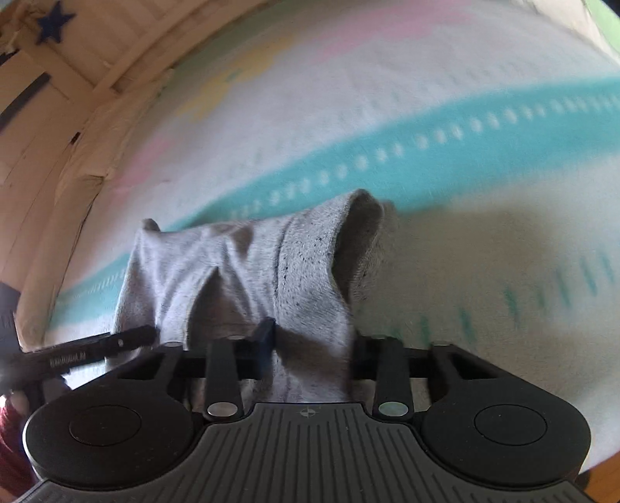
(1) the depth at pixel column 333, row 95, in cm? Answer in JSON.
Solution: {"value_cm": 32.9}
(2) Find which of pixel column 394, row 170 and pixel column 486, row 237 lies farther from the camera. Answer in JSON.
Solution: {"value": "pixel column 394, row 170"}
(3) What distance is pixel column 452, row 269 from the camera at, in cm? Answer in JSON.
Solution: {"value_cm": 16.9}
(4) Please report the distance between the lens and pixel column 265, row 85. I need it in cm. Answer in JSON.
Solution: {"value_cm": 45.7}
(5) Could you tell me how far apart pixel column 447, row 386 and pixel column 333, row 95 really are, in cm? Answer in JSON.
Solution: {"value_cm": 35.3}
(6) How far off is pixel column 394, row 170 from pixel column 454, row 434, in cm? Answer in JSON.
Solution: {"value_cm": 21.8}
(7) How far off is pixel column 447, row 386 from whoever took this picture, in cm? Answer in JSON.
Solution: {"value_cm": 6.2}
(8) Give the depth of pixel column 454, row 434 relative to the camera. I need it in cm. Answer in JSON.
Solution: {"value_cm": 4.5}
